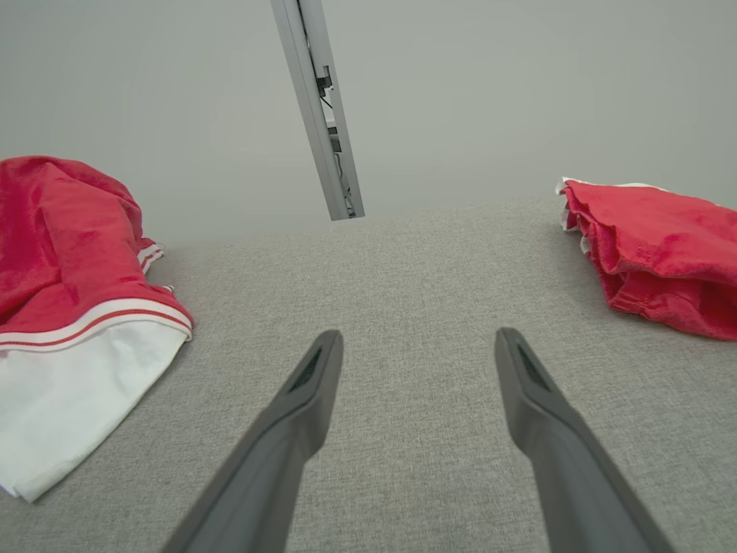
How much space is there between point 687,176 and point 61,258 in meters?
0.93

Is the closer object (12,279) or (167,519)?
(167,519)

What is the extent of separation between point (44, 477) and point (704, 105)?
3.084 feet

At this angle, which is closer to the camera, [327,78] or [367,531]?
[367,531]

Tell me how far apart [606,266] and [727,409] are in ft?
0.29

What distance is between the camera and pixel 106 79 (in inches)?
24.38

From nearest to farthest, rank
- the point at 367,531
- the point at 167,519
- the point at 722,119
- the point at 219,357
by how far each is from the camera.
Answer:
the point at 367,531
the point at 167,519
the point at 219,357
the point at 722,119

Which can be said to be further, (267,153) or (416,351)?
(267,153)

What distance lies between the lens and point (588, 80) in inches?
23.10

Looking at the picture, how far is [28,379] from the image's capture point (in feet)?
0.84

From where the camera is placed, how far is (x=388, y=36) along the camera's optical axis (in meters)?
0.58

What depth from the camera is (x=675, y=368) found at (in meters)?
0.17

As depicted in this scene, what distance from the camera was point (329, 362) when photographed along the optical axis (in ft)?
0.29

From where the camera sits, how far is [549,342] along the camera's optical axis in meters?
0.20

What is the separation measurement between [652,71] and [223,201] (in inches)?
30.80

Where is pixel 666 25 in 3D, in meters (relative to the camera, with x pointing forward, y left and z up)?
(0.535, -0.474, 0.403)

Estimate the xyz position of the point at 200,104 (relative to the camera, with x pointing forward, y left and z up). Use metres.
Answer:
(0.636, 0.272, 0.278)

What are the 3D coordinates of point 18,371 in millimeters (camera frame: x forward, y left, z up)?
(255, 223, -61)

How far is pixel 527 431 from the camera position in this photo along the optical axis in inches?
2.96

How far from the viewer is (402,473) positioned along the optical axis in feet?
0.52

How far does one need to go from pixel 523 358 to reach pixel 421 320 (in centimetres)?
15.2

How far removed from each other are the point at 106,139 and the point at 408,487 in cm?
75.6

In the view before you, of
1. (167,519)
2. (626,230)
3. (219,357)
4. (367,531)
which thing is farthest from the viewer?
(219,357)
